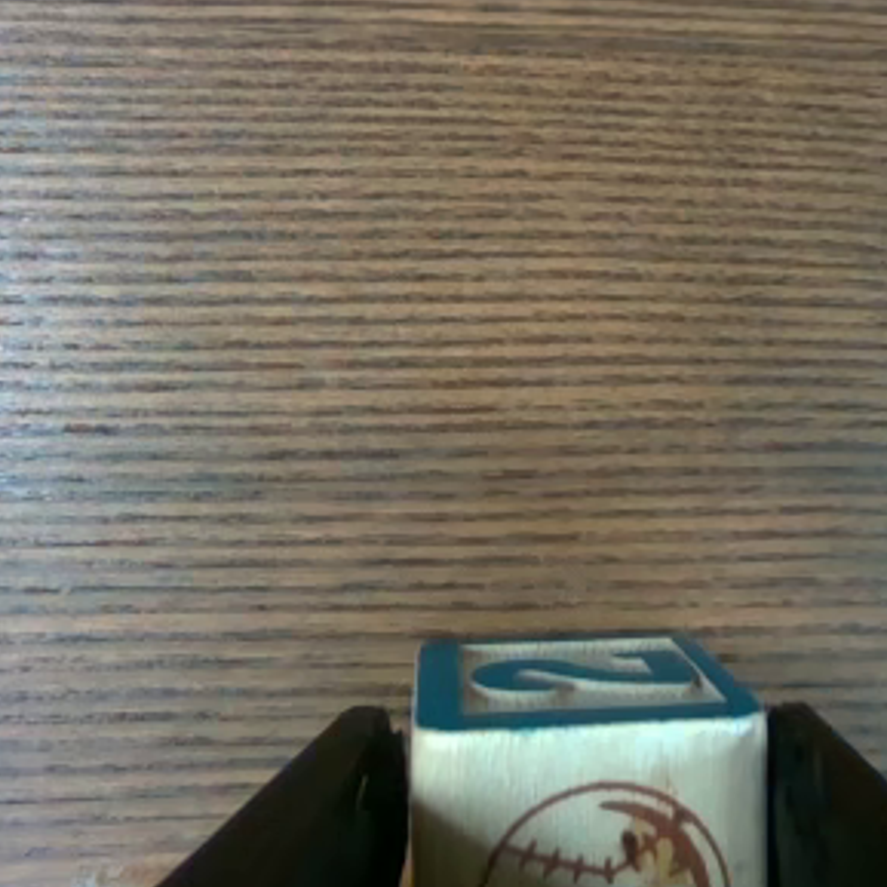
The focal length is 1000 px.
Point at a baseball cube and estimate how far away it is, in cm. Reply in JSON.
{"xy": [590, 738], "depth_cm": 7.9}
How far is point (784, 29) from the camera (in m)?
0.112
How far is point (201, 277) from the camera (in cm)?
10.4
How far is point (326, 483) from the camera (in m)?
0.106
